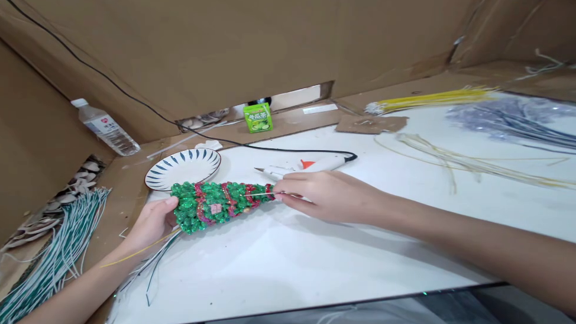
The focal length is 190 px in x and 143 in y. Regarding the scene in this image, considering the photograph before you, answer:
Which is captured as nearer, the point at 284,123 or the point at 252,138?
the point at 252,138

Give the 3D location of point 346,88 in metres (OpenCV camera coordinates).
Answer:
(0.156, -0.281, 0.641)

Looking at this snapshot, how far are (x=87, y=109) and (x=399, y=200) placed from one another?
671mm

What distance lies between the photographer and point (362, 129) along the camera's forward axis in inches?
18.51

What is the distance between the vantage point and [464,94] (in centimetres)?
54.1

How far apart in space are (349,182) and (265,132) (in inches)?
13.84

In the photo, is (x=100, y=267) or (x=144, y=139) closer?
(x=100, y=267)

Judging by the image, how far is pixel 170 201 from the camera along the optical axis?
0.625 ft

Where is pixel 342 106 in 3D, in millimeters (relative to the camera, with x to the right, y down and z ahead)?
(139, -203, 600)

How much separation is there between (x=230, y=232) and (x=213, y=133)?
414mm

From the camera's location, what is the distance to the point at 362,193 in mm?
209

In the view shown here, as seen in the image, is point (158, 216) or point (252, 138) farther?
point (252, 138)

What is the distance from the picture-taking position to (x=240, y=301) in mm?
181

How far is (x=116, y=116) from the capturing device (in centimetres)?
46.4

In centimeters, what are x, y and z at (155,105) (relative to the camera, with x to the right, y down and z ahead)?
(-37.2, -21.7, 47.3)

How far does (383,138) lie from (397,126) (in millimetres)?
53

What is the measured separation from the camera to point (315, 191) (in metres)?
0.205

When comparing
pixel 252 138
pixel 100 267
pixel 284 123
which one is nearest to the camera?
pixel 100 267

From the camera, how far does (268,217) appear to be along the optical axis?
28.0cm

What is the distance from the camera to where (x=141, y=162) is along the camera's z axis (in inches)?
16.86

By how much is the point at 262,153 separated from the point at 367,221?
0.287 metres

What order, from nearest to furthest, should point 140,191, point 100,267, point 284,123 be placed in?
point 100,267
point 140,191
point 284,123

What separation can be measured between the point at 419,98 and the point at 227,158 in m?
0.477
